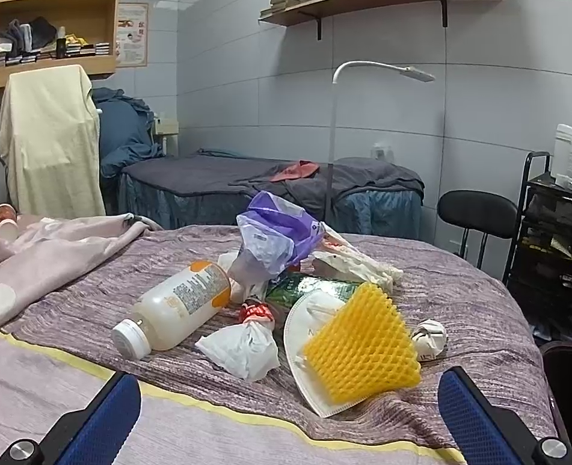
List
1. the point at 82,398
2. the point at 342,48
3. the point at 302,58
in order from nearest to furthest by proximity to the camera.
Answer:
1. the point at 82,398
2. the point at 342,48
3. the point at 302,58

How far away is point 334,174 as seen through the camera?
3.626 ft

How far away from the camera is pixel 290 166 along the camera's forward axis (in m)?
1.162

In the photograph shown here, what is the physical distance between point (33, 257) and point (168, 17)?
9.715ft

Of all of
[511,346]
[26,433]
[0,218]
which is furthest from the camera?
[0,218]

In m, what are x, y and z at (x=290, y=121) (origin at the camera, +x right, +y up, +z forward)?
(0.022, 0.613, 1.982)

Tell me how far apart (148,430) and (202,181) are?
1284 millimetres

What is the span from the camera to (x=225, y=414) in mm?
253

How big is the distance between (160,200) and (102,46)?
1000 millimetres

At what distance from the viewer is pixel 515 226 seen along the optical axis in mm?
751

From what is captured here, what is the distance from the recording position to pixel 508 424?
71 millimetres

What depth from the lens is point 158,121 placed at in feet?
9.032

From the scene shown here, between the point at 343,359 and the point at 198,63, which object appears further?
the point at 198,63

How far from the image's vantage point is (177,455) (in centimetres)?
20.7

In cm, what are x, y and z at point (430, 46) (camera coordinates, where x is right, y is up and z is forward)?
(57.3, 76.2, 127.4)

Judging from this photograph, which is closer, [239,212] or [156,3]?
[239,212]

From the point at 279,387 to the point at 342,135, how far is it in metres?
1.554

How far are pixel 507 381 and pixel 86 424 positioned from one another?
1.041ft

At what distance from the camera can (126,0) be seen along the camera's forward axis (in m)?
2.414

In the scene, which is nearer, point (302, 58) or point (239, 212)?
point (239, 212)

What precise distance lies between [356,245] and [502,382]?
13.40 inches

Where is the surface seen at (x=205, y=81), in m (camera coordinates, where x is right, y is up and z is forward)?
(-0.603, 1.146, 2.583)

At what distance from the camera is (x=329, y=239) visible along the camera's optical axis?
46.2 cm
